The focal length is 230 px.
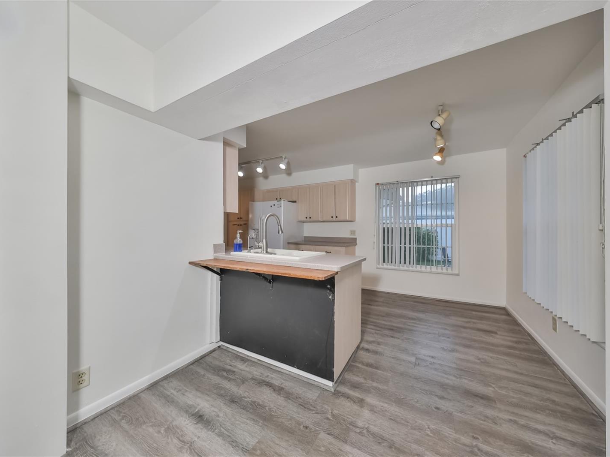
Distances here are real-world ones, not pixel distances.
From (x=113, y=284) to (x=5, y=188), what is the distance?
2.66 ft

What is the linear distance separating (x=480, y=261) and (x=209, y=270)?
3.92m

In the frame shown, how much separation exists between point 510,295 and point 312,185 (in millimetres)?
3670

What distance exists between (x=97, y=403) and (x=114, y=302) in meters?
0.65

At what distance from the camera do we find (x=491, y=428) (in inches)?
52.9

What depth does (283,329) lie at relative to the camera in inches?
78.8

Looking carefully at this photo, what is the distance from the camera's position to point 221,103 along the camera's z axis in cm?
159

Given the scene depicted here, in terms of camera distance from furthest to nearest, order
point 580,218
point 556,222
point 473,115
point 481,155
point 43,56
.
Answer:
point 481,155
point 473,115
point 556,222
point 580,218
point 43,56

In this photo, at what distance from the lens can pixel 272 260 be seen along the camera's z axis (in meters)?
2.06

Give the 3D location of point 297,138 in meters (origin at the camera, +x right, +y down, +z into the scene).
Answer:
(-0.08, -1.20, 3.05)

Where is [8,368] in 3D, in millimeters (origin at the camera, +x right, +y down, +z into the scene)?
(-1387, 658, 1146)

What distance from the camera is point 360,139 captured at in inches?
120

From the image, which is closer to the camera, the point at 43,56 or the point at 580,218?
the point at 43,56

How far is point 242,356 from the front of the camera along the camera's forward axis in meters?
2.23

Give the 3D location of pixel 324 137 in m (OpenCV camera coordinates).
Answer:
(0.28, -1.21, 3.04)

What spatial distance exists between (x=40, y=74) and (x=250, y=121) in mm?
1100

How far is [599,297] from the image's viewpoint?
135 centimetres

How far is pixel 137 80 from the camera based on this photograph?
1635mm

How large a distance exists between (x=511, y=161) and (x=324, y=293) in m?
3.28

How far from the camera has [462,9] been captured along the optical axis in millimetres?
846

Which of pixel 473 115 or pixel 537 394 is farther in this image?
pixel 473 115

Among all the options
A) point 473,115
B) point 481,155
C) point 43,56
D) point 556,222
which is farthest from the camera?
point 481,155

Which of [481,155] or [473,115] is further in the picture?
[481,155]
